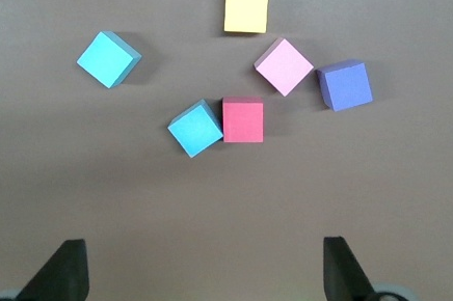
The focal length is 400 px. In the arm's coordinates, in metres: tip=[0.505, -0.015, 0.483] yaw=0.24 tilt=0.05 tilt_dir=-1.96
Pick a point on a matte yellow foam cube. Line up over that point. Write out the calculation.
Matte yellow foam cube: pixel (245, 17)
Spot straight below the gripper: (232, 86)
Offset right in the picture ≈ 0.021 m
Offset up in the picture ≈ 0.107 m
Picture right, in the arm's axes = (cos(yaw), sin(yaw)) = (cos(0.24), sin(0.24)) = (0.971, 0.238)
Picture up, in the arm's axes = (-sin(yaw), cos(yaw)) = (-0.238, 0.971)
Move = offset right × picture right + offset up × picture up = 0.021 × (0.971, 0.238) + 0.107 × (-0.238, 0.971) = (-0.005, 0.109) m
New position = tip + move = (0.505, -0.015) + (-0.005, 0.109) = (0.500, 0.094) m
Length of the move = √((-0.005)² + 0.109²) = 0.109 m
Lined up before moving (within 0.02 m)? 0.109 ≥ 0.02, so no
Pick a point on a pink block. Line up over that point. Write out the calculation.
Pink block: pixel (283, 64)
Spot straight below the gripper: (232, 86)
Offset right in the picture ≈ 0.075 m
Offset up in the picture ≈ 0.039 m
Picture right, in the arm's axes = (cos(yaw), sin(yaw)) = (cos(0.24), sin(0.24)) = (0.971, 0.238)
Picture up, in the arm's axes = (-sin(yaw), cos(yaw)) = (-0.238, 0.971)
Move = offset right × picture right + offset up × picture up = 0.075 × (0.971, 0.238) + 0.039 × (-0.238, 0.971) = (0.064, 0.056) m
New position = tip + move = (0.505, -0.015) + (0.064, 0.056) = (0.569, 0.041) m
Length of the move = √(0.064² + 0.056²) = 0.085 m
Lined up before moving (within 0.02 m)? 0.085 ≥ 0.02, so no
